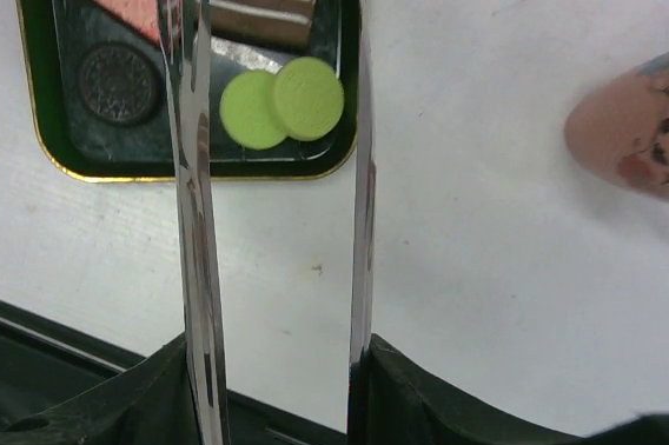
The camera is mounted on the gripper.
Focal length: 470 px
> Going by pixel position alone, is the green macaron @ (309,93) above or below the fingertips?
above
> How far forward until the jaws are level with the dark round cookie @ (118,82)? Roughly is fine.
17 centimeters
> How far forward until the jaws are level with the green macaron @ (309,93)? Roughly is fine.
17 centimeters
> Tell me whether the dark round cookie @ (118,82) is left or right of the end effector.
left
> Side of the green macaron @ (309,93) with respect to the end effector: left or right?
right
